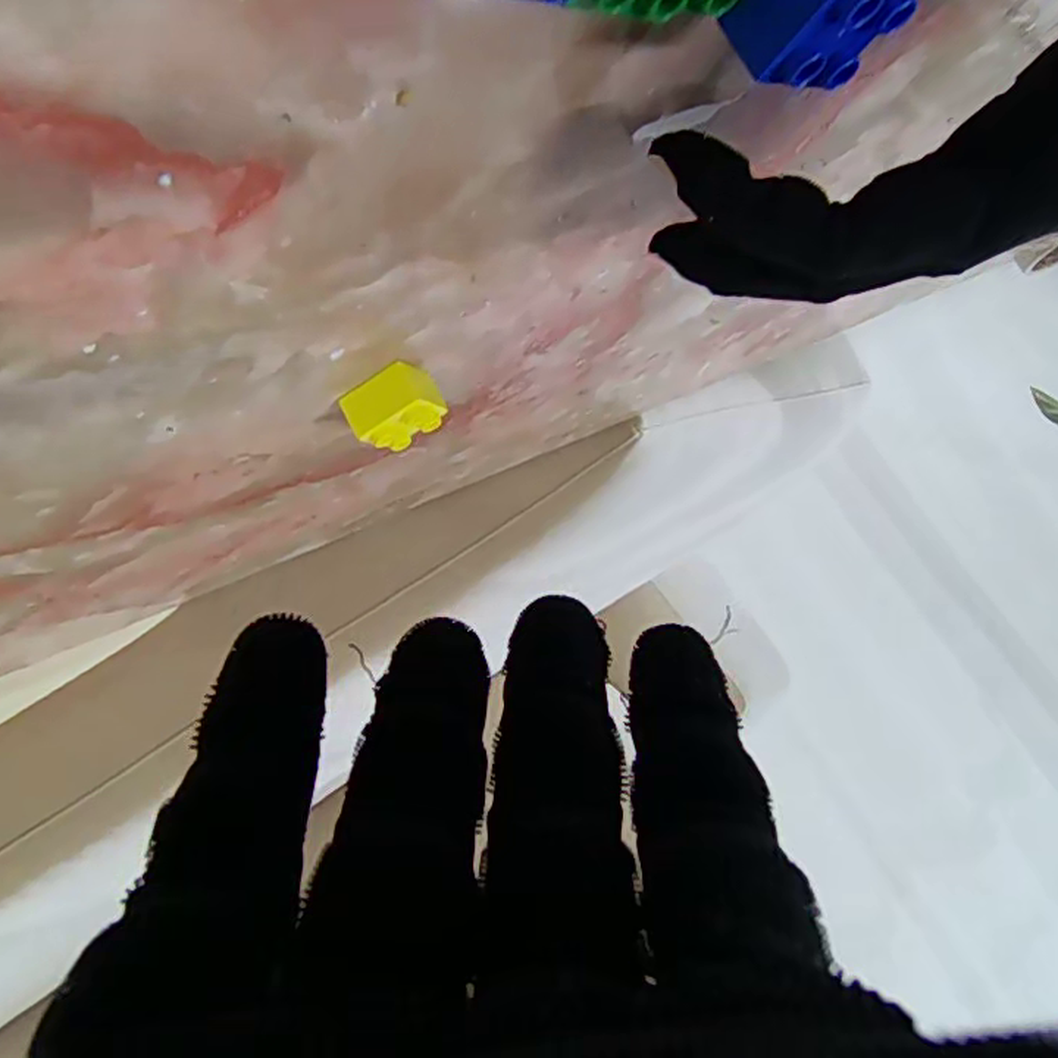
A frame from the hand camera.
If a waterline drawn on the image rose steadily from its bottom edge, which of the yellow block at pixel (390, 406) or the blue brick at pixel (814, 46) would it reach first?
=> the yellow block
Trimming a strip off just one side edge, which side, right or left, would you crop to cut out the blue brick at pixel (814, 46) but keep the yellow block at pixel (390, 406)?
=> right
With two side-by-side cameras at this spot, which would have the bigger pixel offset between views: the yellow block at pixel (390, 406) or the blue brick at pixel (814, 46)?
=> the blue brick
If you read the image row by row starting at the top edge, which of the yellow block at pixel (390, 406) or the blue brick at pixel (814, 46) comes up first?
=> the blue brick
At a constant speed, which of the blue brick at pixel (814, 46) or the yellow block at pixel (390, 406) would the camera reach sooner if heading straight for it?
=> the blue brick
Which way, left or right in the camera view, would the blue brick at pixel (814, 46) need to slide to close the horizontal gap with the yellow block at pixel (390, 406)?
=> left
